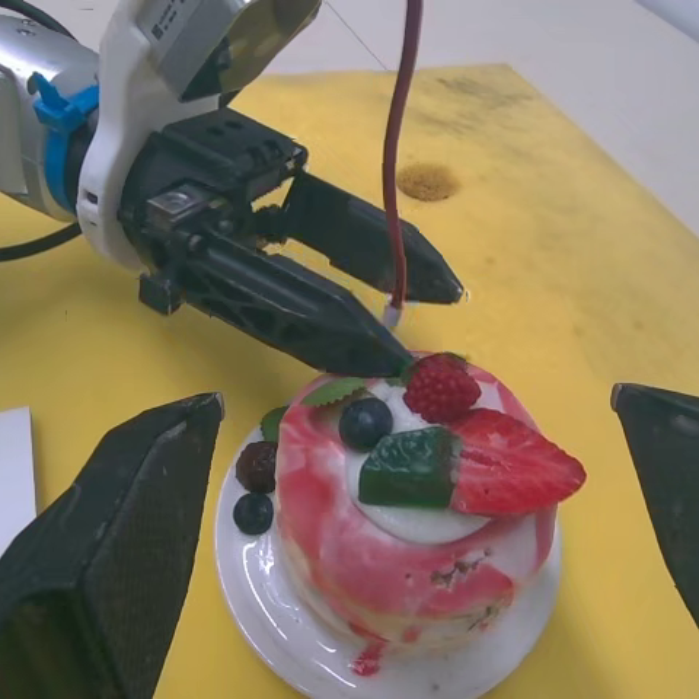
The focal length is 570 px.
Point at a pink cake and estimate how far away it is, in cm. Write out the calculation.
Location: (407, 578)
Opposite edges: (275, 473), (510, 605)
Span in pixels = √((510 − 275)² + (605 − 473)²) = 270 px
Real span ≈ 7.3 cm
Depth = focal length × real span / span in pixels = 570 × 7.3 / 270 = 15.4 cm
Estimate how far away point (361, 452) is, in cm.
15.3
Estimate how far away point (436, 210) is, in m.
0.357
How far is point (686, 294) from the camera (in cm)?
34.2
